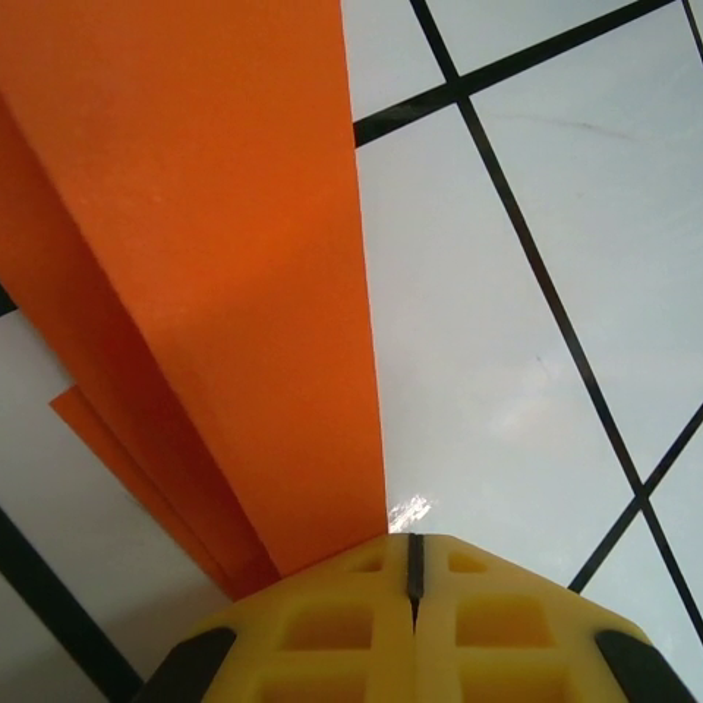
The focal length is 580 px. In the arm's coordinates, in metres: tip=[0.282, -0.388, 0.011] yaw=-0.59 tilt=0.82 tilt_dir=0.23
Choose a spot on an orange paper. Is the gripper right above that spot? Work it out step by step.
Orange paper: pixel (185, 123)
Where the gripper would land: (397, 559)
Gap right in the picture: about -0.042 m
Gap up in the picture: about 0.056 m
Picture right, in the arm's axes = (cos(yaw), sin(yaw)) = (cos(-0.59), sin(-0.59)) = (0.831, -0.556)
Picture up, in the arm's axes = (-sin(yaw), cos(yaw)) = (0.556, 0.831)
Move = gap right * picture right + gap up * picture up = -0.042 * (0.831, -0.556) + 0.056 * (0.556, 0.831) = (-0.004, 0.070) m
New position = tip + move = (0.282, -0.388) + (-0.004, 0.070) = (0.278, -0.318) m
Length of the move = sqrt((-0.004)^2 + 0.070^2) = 0.070 m
Lined up (within 0.02 m)? 0.070 >= 0.02, so no
